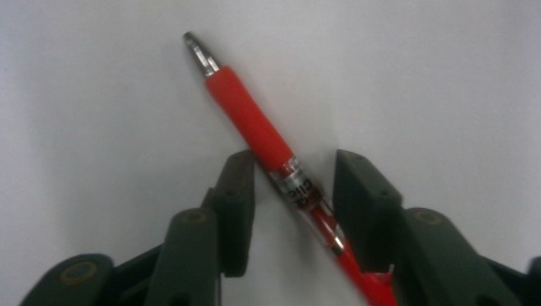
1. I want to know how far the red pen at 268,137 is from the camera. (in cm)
9.8
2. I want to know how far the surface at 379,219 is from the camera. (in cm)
6.7
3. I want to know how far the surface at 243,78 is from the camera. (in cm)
10.3
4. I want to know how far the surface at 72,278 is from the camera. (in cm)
5.1
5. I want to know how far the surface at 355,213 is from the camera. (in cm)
7.7
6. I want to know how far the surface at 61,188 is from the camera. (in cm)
10.5
